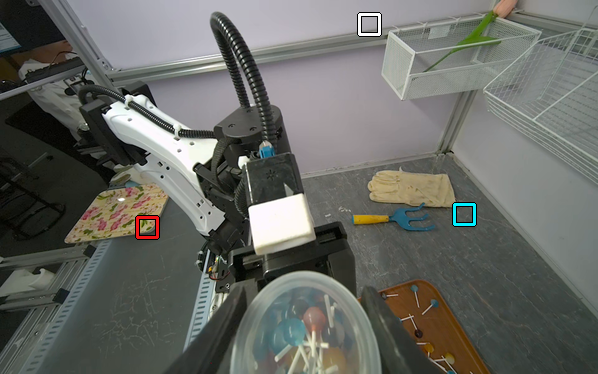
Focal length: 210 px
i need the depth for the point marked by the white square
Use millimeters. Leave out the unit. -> 528
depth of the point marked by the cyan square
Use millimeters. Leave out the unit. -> 595
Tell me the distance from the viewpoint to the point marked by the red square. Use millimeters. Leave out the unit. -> 683
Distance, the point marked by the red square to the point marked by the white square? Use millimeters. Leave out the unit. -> 859
